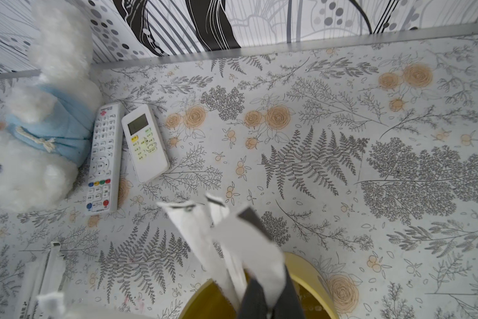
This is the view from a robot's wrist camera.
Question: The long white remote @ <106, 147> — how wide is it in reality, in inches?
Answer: Just about 2.0 inches.

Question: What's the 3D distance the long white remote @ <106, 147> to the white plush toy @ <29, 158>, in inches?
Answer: Straight line: 3.5 inches.

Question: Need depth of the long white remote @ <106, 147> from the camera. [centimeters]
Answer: Around 36.3 centimeters.

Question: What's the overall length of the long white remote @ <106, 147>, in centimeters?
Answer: Looks like 17.7 centimeters.

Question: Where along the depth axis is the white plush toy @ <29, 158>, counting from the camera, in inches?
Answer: It's 12.0 inches away.

